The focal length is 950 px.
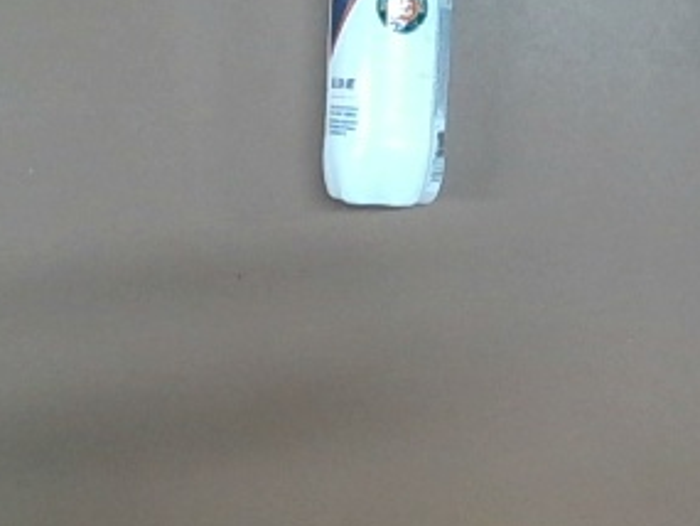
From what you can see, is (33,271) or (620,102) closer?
(620,102)

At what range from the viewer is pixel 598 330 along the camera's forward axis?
25.04 inches

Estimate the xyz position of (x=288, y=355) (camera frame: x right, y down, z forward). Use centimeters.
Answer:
(-4.1, 6.3, 65.5)

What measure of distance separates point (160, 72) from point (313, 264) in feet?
0.523

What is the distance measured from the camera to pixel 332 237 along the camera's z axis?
63.9 cm

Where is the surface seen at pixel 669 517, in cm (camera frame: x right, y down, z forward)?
(22.6, 18.0, 65.5)

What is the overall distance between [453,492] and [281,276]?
0.194m

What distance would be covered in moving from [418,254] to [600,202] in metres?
0.125

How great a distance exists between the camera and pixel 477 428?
0.654 meters

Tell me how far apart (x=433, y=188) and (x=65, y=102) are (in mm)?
250

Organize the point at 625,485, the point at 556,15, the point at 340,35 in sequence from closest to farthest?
1. the point at 340,35
2. the point at 556,15
3. the point at 625,485

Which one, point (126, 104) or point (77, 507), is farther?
point (77, 507)

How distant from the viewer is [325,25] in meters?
0.616

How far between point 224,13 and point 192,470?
0.312 metres

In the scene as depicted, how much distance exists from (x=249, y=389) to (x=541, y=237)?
8.86 inches

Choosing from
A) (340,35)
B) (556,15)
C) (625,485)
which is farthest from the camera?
(625,485)

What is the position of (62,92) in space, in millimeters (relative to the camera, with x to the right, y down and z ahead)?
(-187, -111, 634)

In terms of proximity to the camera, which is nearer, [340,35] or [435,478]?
[340,35]

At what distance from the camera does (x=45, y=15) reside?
626 mm

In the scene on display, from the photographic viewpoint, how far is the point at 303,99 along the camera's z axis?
0.625 meters

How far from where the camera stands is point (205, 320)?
655 millimetres

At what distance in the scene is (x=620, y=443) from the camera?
2.127 ft

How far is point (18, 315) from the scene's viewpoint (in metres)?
0.663
